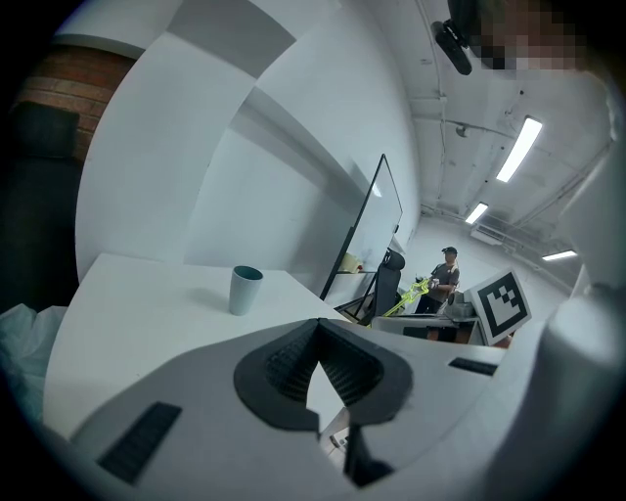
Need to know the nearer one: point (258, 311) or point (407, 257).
Point (258, 311) is closest.

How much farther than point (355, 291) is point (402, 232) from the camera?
56 cm farther.

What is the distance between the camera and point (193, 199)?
Around 38 cm.

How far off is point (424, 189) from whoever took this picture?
It's about 310 cm away.

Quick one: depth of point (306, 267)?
Roughly 123 cm from the viewpoint.

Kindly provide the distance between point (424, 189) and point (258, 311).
That's roughly 437 cm.

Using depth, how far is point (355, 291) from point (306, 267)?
They're about 147 cm apart.

